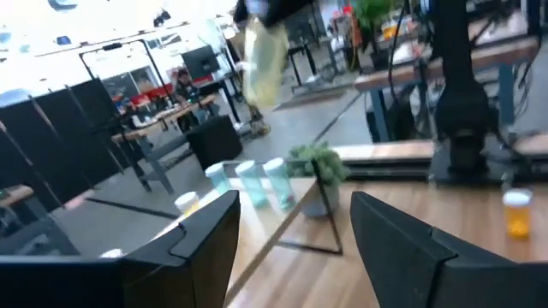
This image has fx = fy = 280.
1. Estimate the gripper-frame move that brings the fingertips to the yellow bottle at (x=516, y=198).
29.9 centimeters to the right, then 11.6 centimeters down, then 21.8 centimeters forward
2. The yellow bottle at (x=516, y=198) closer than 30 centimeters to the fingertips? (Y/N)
N
